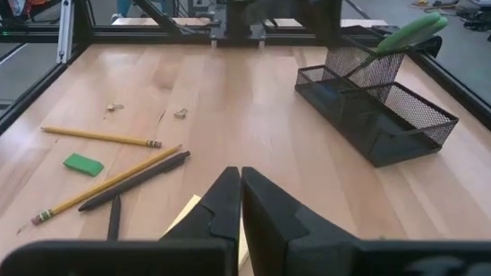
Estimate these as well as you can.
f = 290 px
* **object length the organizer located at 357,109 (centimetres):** 22
